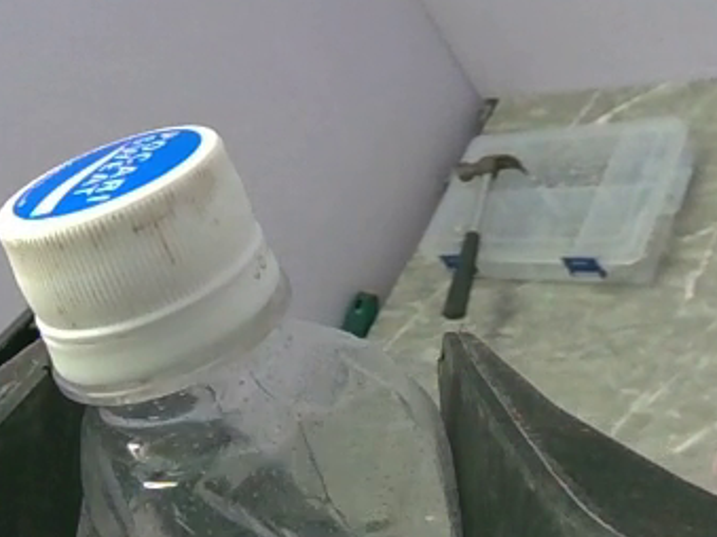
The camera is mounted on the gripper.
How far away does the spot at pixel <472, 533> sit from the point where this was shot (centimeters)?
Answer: Maybe 11.7 cm.
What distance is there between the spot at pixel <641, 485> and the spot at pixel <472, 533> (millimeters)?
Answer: roughly 35 mm
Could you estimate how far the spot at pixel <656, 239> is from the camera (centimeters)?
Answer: Maybe 68.4 cm.
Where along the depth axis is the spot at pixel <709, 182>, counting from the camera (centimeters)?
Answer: Maybe 71.7 cm.
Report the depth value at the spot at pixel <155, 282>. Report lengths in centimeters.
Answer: Roughly 10.7 cm.
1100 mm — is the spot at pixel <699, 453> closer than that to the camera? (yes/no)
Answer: Yes
